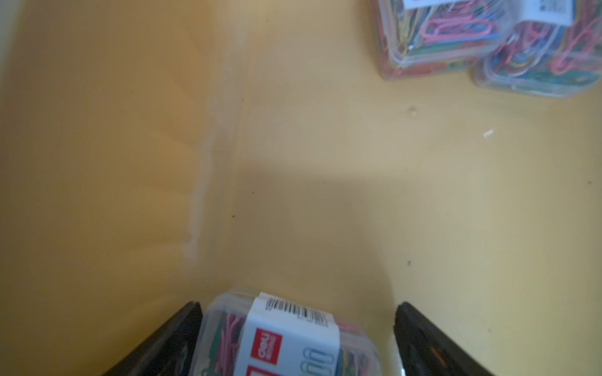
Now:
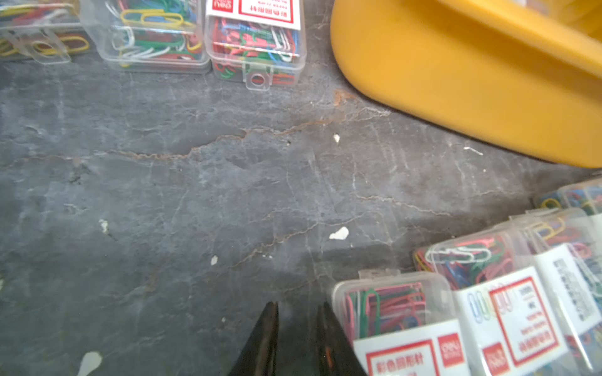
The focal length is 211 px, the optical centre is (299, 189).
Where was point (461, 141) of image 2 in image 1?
out of view
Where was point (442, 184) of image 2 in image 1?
out of view
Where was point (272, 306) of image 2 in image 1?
moved
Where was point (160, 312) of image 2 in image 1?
out of view
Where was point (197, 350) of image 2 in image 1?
out of view
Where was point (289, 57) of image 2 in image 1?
out of view
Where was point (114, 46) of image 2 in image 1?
out of view
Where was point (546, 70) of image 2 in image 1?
out of view
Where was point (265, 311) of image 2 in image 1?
moved
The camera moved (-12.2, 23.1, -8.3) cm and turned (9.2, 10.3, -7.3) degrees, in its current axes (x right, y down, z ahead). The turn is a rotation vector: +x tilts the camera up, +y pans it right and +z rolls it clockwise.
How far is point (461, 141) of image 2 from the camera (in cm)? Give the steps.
Match in image 1: out of view, so can't triangulate
Depth ~ 14.8 cm
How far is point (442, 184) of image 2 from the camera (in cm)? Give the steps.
Match in image 1: out of view, so can't triangulate
Depth ~ 13.6 cm
